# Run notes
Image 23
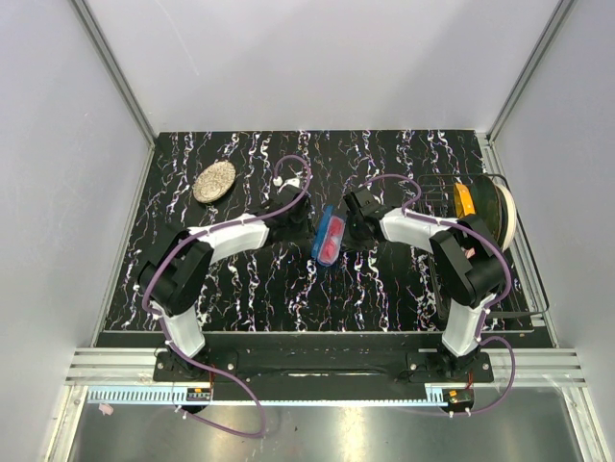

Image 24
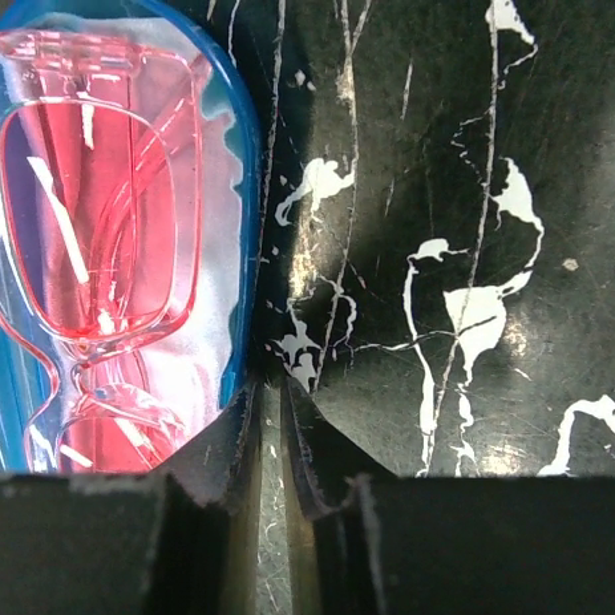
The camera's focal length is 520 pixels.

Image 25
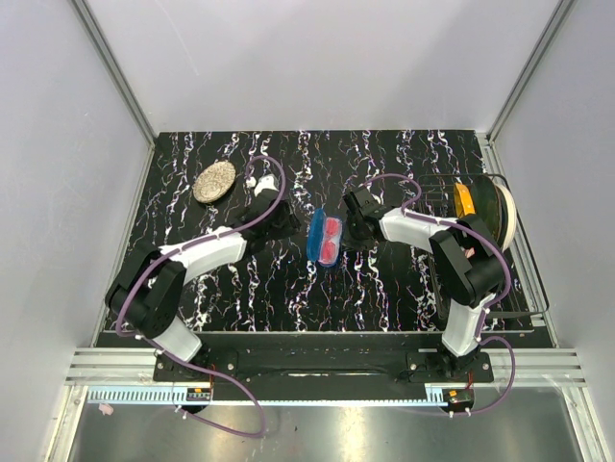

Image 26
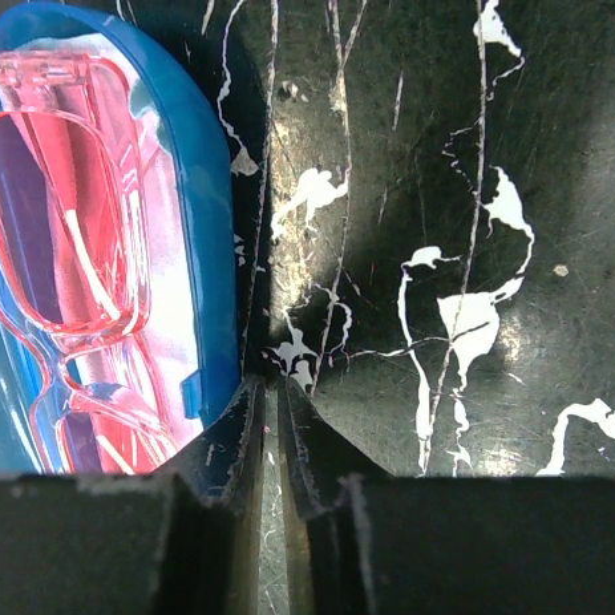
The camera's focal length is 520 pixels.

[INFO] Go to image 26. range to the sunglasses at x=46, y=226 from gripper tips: 7.3 cm.
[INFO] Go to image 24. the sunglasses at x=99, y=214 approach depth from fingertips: 0.9 cm.
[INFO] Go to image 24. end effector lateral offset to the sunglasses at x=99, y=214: Left: 3.6 cm.
